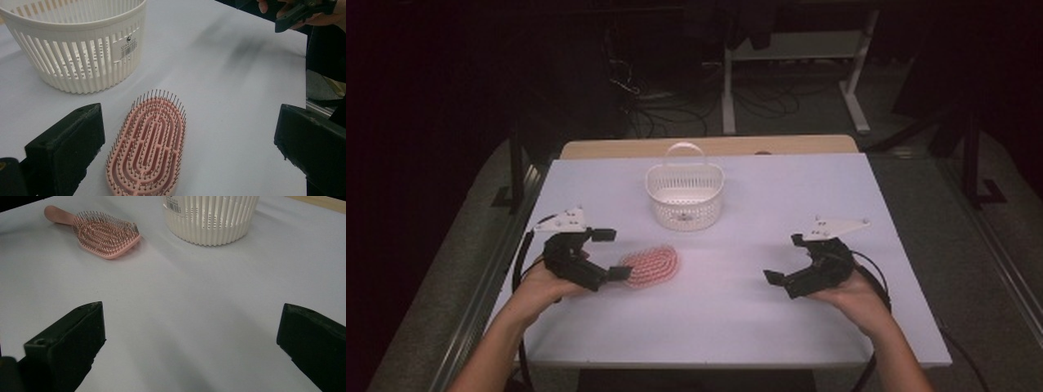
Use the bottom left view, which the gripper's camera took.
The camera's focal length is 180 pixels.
[INFO] camera depth of the basket at column 211, row 218: 236 mm
[INFO] lens-to-spot at pixel column 13, row 237 distance: 337 mm
[INFO] sensor-to-spot at pixel column 333, row 362 distance: 64 mm
[INFO] the spot at pixel column 235, row 255 distance from viewpoint: 254 mm
